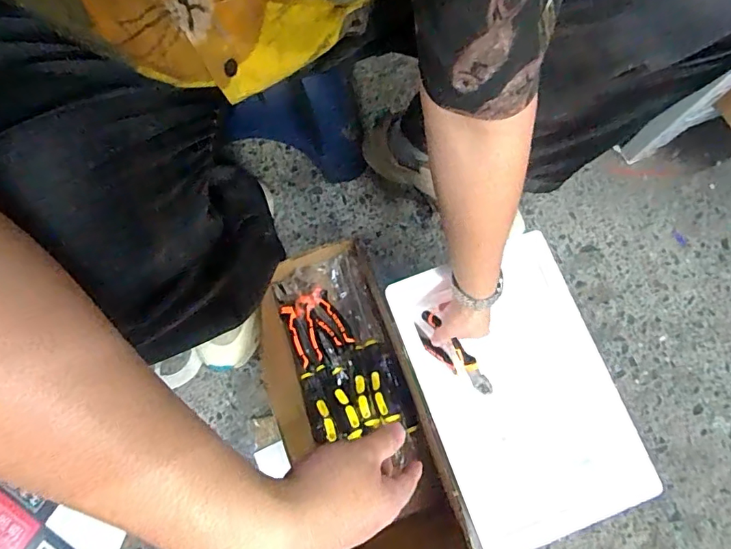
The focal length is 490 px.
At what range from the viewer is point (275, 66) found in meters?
0.381

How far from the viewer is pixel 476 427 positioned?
698mm

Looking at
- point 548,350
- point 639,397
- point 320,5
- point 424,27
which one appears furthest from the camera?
point 639,397

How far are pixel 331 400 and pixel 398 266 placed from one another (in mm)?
230

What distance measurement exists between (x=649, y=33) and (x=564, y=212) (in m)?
0.455

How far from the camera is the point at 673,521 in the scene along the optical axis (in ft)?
2.270

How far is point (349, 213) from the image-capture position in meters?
0.800

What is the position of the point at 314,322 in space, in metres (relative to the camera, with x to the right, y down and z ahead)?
(-0.071, 0.067, 0.714)

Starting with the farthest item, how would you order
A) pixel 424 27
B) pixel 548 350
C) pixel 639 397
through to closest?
pixel 639 397
pixel 548 350
pixel 424 27

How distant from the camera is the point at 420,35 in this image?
1.087 feet

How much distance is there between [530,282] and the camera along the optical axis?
25.41 inches

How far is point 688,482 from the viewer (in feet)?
2.291

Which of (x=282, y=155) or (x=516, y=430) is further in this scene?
(x=282, y=155)

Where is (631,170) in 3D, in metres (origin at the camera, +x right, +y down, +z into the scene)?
(0.439, -0.172, 0.792)

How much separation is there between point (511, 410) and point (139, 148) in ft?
1.840

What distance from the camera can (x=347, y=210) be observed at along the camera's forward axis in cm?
80.1

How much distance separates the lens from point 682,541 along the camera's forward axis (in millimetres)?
688

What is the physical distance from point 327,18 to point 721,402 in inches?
29.66

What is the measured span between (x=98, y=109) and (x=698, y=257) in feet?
2.718

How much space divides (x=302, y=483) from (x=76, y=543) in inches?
24.76

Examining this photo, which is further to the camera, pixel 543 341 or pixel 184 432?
pixel 543 341

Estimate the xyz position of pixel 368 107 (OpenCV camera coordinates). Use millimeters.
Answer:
(7, -289, 844)

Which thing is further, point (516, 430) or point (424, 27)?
point (516, 430)
